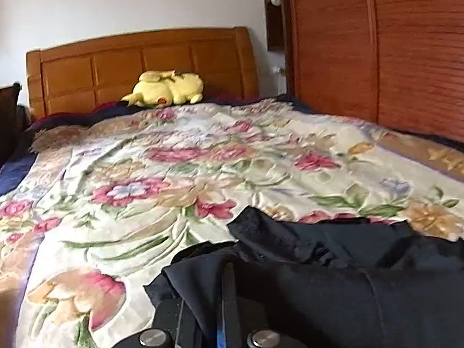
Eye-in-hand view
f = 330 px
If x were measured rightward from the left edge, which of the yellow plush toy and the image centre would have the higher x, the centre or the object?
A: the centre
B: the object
A
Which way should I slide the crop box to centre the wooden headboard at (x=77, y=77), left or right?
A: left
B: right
A
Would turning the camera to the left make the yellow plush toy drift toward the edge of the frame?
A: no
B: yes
A
